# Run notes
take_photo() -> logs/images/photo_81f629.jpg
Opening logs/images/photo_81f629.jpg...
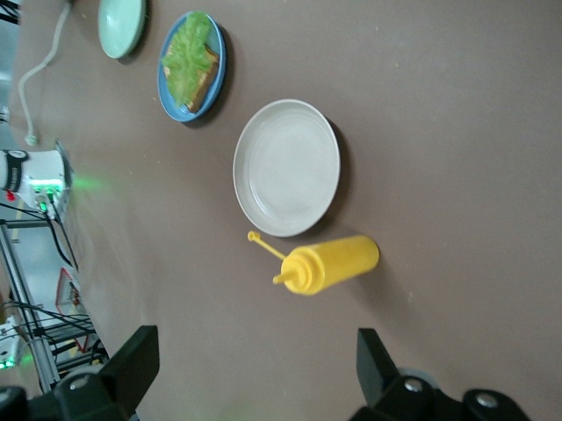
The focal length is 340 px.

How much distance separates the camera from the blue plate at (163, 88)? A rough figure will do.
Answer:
Roughly 68 cm.
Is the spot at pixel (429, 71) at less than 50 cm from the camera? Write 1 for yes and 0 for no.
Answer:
1
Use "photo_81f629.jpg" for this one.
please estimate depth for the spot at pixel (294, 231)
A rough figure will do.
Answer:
Roughly 49 cm.
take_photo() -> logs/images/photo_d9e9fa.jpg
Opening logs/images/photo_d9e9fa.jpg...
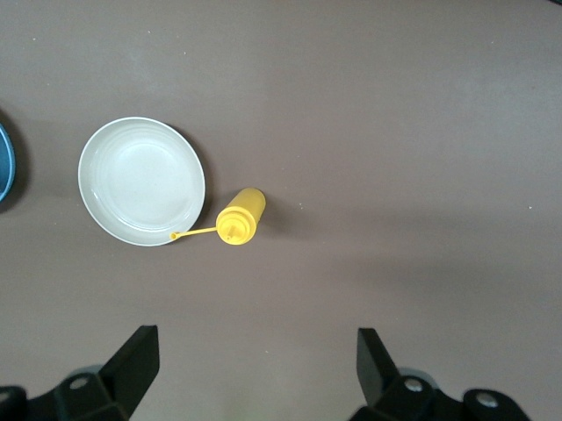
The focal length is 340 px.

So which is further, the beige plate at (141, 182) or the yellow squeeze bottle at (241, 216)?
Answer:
The beige plate.
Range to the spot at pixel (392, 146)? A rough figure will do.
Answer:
Roughly 50 cm.
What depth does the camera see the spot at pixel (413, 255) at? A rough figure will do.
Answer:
Roughly 54 cm.
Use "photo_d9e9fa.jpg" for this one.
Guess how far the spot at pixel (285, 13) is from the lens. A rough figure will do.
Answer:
Roughly 47 cm.
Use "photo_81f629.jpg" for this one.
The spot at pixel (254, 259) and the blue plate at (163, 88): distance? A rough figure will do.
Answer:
Roughly 40 cm.
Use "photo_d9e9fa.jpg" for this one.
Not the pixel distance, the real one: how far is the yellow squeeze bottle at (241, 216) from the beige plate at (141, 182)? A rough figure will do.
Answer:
Roughly 23 cm.
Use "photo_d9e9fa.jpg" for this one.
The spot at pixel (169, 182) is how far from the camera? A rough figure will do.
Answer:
Roughly 53 cm.
